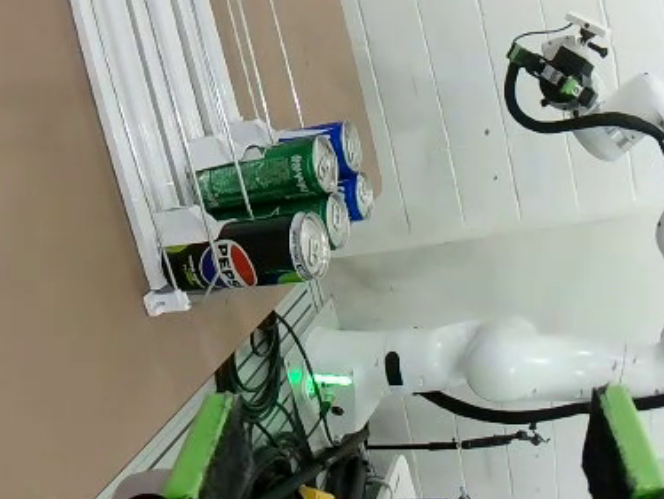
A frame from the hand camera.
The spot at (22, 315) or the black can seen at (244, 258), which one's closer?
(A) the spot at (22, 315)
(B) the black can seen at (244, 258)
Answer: A
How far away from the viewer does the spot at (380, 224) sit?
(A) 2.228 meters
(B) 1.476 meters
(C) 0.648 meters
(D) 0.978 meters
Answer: A
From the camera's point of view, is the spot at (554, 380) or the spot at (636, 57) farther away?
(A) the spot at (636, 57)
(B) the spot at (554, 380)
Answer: A
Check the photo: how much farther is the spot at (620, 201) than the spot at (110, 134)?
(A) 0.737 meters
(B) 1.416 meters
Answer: B
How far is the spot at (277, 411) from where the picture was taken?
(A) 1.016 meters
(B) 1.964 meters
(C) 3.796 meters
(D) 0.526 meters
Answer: A
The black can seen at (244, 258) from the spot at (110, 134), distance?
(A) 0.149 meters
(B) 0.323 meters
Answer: A
